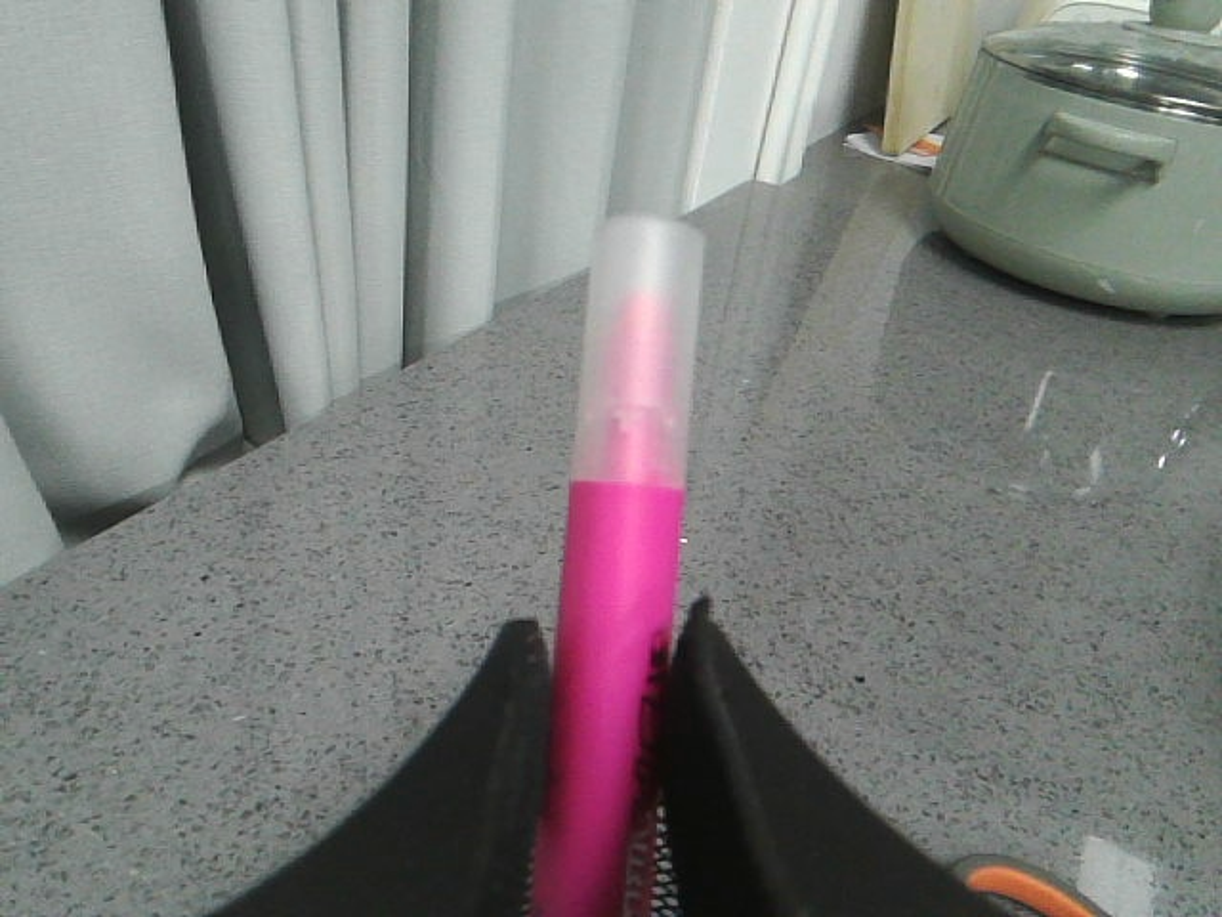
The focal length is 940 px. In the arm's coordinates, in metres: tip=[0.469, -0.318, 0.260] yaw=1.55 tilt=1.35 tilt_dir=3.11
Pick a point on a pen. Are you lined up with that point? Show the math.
Pen: pixel (638, 354)
Going straight down, the gripper lands at: (609, 688)
Error right in the picture ≈ 0.002 m
Error up in the picture ≈ 0.022 m
Picture right, in the arm's axes = (cos(yaw), sin(yaw)) = (cos(1.55), sin(1.55)) = (0.021, 1.000)
Picture up, in the arm's axes = (-sin(yaw), cos(yaw)) = (-1.000, 0.021)
Move = error right · picture right + error up · picture up = 0.002 · (0.021, 1.000) + 0.022 · (-1.000, 0.021) = (-0.022, 0.002) m
Goal = tip + move = (0.469, -0.318) + (-0.022, 0.002) = (0.447, -0.316) m
Length of the move = √((-0.022)² + 0.002²) = 0.022 m
Lined up (within 0.02 m)? 0.022 ≥ 0.02, so no
